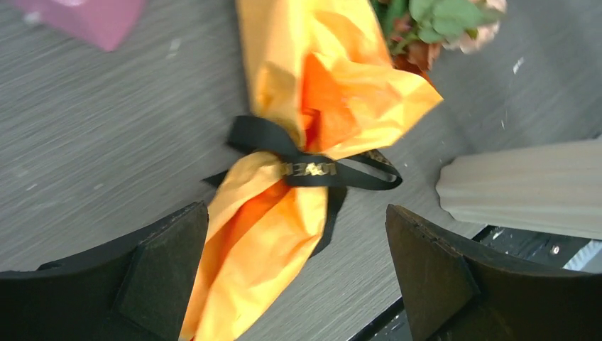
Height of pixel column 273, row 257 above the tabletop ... 7.7 cm.
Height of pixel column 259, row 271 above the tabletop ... 8.4 cm.
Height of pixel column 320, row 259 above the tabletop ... 0.0 cm.
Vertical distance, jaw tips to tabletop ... 18.8 cm.
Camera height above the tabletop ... 33.5 cm.
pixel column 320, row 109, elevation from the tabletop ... 8.8 cm.
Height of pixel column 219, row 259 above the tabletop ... 8.2 cm.
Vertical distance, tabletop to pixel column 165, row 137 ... 0.0 cm.
